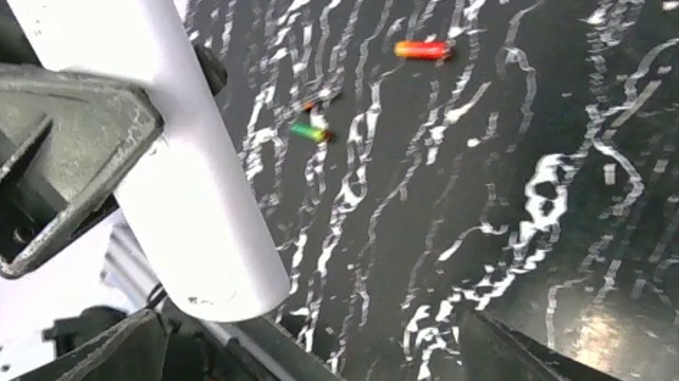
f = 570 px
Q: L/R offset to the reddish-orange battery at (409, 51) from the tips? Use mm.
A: right: 68 mm
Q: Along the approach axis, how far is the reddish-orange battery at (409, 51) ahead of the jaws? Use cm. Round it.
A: about 29 cm
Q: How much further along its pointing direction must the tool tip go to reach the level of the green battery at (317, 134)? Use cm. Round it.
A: about 30 cm
